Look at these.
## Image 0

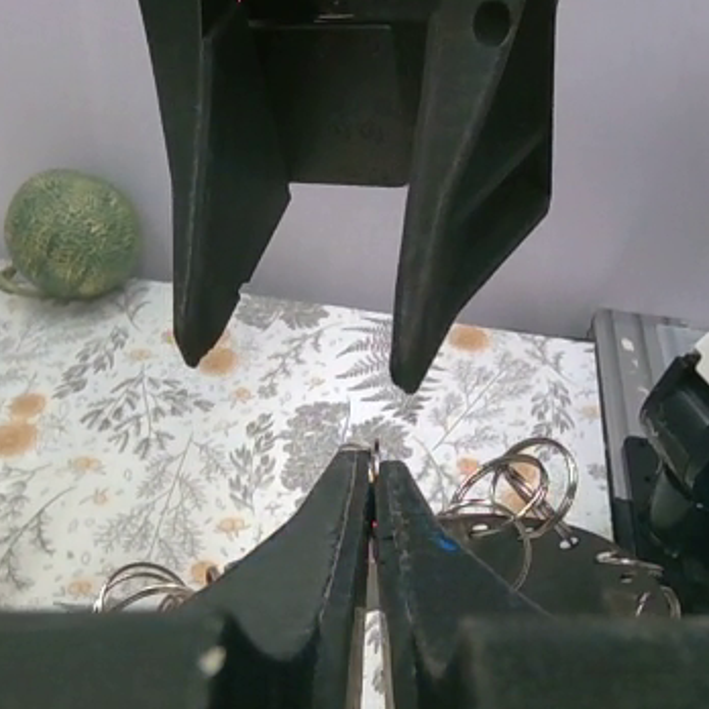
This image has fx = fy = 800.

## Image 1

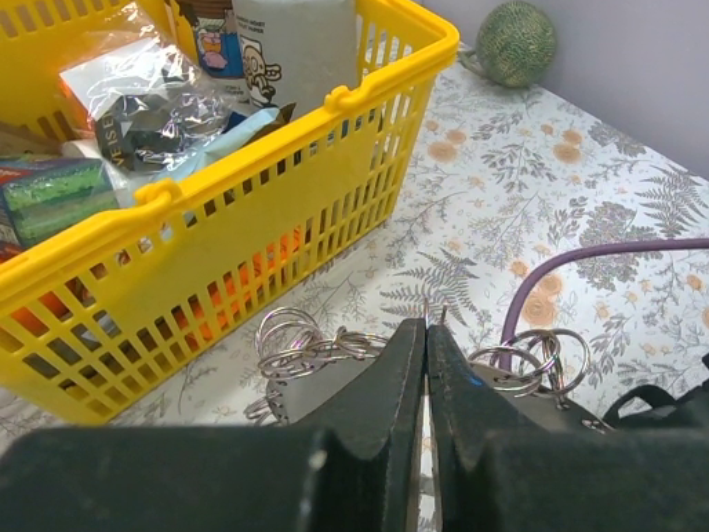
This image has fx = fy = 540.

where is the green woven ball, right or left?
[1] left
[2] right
[2] right
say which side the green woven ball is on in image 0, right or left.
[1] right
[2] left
[2] left
